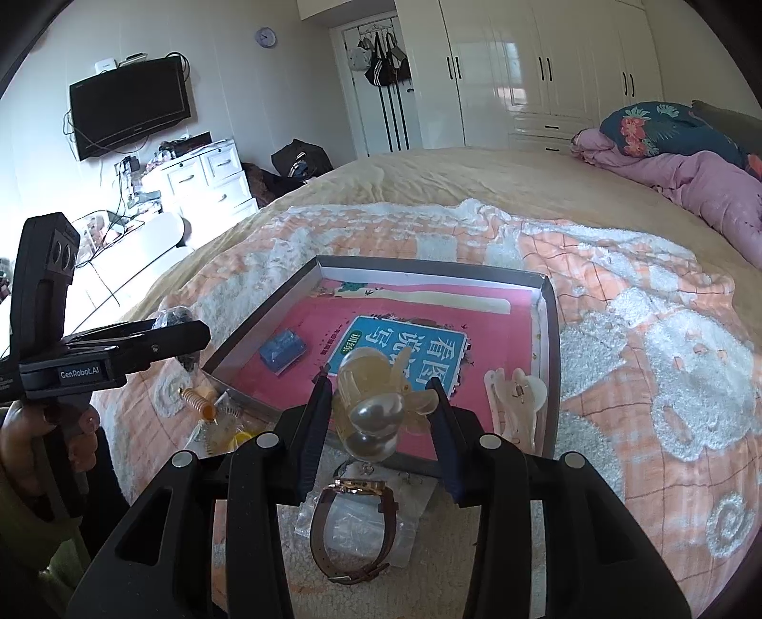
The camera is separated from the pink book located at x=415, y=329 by 29.8 cm.
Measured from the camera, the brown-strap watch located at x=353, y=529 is 15.3 cm away.
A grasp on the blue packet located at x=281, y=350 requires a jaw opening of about 4.4 cm.
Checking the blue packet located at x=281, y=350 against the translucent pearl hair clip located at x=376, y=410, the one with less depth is the translucent pearl hair clip.
